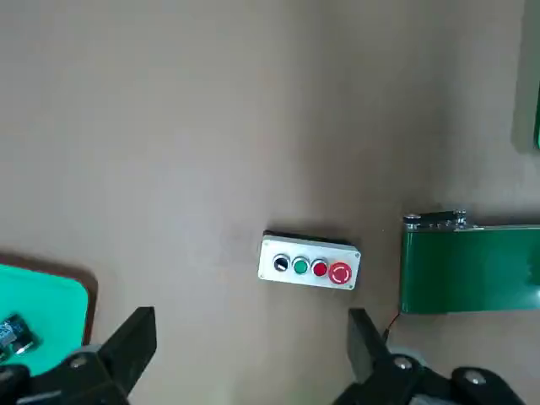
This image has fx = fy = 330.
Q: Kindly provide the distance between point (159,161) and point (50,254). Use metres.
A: 0.278 m
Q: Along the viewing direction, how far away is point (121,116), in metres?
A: 0.576 m
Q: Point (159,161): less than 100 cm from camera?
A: Yes
